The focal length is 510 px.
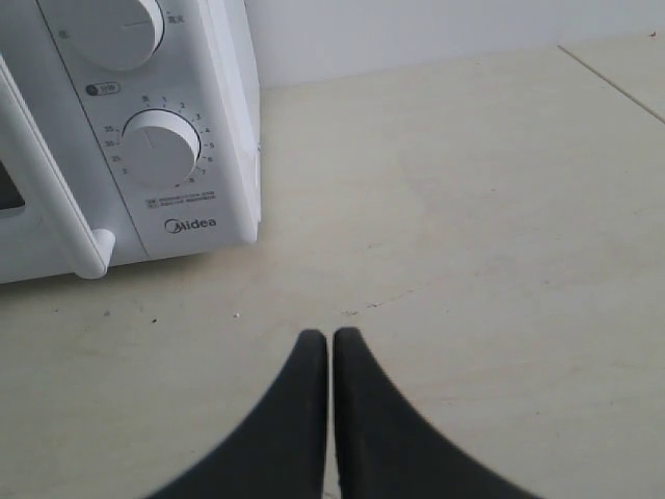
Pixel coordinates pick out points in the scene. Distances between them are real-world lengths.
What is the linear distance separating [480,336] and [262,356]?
13.9cm

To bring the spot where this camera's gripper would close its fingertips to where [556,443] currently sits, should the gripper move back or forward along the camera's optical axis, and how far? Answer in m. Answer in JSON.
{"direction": "forward", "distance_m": 0.145}

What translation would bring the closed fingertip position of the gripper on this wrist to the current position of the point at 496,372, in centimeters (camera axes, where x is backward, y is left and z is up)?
(-18.1, -9.7, -5.3)

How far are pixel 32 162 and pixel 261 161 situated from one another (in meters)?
0.255

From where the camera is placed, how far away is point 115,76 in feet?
0.954

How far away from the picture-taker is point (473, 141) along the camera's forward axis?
50.5cm

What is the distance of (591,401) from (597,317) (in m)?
0.063

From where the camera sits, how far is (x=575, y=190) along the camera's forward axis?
42.6 cm

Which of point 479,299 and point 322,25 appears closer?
point 479,299

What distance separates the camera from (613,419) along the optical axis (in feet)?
0.889

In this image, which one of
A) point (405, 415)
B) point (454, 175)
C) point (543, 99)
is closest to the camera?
point (405, 415)

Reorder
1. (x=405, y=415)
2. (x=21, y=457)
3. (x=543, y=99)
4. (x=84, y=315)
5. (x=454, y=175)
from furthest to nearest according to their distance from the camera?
(x=543, y=99), (x=454, y=175), (x=84, y=315), (x=21, y=457), (x=405, y=415)

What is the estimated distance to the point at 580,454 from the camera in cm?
25.9

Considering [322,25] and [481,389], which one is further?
[322,25]

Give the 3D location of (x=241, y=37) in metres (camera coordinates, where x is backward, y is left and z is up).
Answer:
(-0.467, 0.080, 0.172)

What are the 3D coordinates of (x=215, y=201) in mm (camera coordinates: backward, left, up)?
(-352, 79, 18)

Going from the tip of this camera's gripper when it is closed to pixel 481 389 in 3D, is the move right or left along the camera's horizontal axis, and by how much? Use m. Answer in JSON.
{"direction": "right", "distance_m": 0.087}

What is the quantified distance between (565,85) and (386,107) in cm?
20.0

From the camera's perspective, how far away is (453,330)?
32.8 cm

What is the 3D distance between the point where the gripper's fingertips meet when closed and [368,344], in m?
0.212

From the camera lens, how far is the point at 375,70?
0.651 metres

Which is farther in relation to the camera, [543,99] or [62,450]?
[543,99]

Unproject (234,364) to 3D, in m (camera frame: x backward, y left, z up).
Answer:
(-0.326, 0.061, -0.087)

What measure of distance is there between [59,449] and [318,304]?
17.5 cm

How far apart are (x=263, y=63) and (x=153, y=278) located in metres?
0.337

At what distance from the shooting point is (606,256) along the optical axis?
364mm

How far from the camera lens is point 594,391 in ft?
0.933
